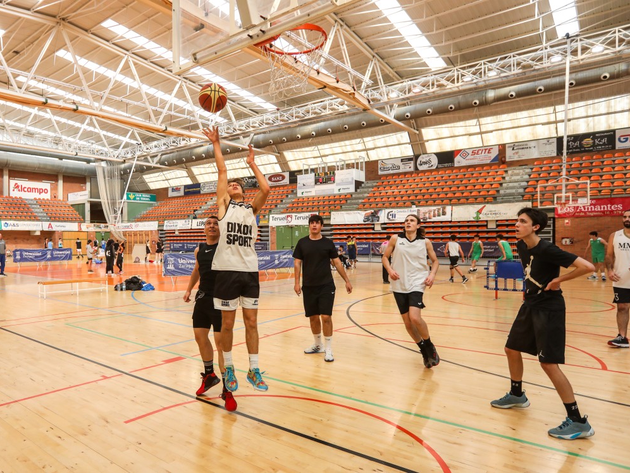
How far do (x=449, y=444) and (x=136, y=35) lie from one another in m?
18.1

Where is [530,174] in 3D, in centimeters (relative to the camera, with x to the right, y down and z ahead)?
(1088, -313, 2020)

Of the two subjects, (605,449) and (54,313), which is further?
(54,313)

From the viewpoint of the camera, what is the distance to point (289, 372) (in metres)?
4.13

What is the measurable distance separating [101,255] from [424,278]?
26.2 meters

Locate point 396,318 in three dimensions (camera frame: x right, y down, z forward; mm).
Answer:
(1422, 1443, 6981)

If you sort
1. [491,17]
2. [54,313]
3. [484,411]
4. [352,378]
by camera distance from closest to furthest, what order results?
[484,411] → [352,378] → [54,313] → [491,17]

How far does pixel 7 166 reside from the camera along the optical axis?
29628 mm

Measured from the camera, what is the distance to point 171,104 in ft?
74.9

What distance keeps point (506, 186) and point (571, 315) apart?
1441cm

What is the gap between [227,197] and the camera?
3.35 metres

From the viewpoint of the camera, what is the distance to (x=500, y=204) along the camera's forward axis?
18.5 metres

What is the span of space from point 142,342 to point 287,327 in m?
2.19

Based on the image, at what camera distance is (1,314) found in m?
7.46

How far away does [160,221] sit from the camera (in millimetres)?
32637

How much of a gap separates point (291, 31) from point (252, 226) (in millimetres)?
6812

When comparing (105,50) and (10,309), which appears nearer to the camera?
(10,309)

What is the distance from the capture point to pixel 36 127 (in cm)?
2720

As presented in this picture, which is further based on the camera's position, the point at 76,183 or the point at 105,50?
the point at 76,183

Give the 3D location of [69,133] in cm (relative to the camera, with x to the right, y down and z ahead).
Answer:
(-1784, -745, 2870)

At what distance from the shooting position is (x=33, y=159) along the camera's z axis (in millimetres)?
30534

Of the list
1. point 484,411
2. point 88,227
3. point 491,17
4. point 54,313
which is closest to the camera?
point 484,411

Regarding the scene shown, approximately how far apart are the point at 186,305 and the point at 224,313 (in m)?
5.71
